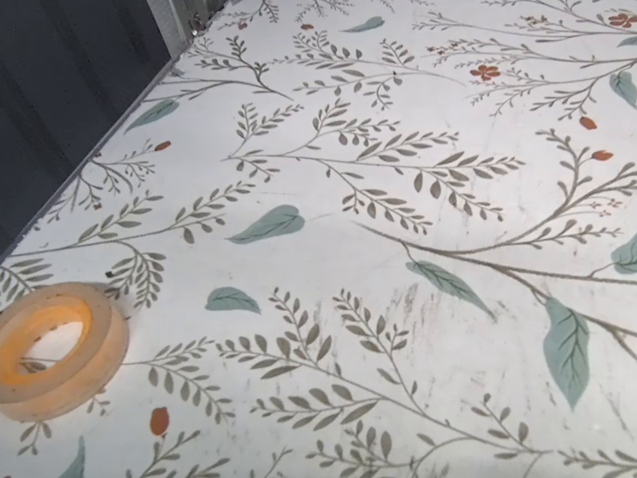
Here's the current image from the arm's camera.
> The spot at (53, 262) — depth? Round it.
24 cm.
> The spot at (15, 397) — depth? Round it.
18 cm.
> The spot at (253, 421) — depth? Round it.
16 cm.
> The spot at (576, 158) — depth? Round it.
22 cm.
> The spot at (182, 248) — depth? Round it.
23 cm.
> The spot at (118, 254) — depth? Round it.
23 cm.
